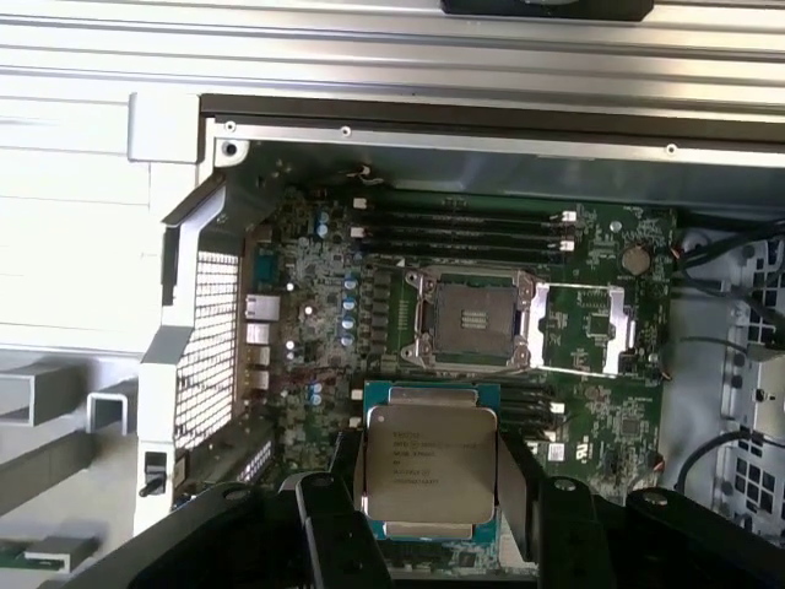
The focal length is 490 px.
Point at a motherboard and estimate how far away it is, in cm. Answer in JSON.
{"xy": [530, 297], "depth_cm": 35.0}
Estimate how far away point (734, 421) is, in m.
0.37
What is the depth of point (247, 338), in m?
0.34
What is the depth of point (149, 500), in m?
0.22
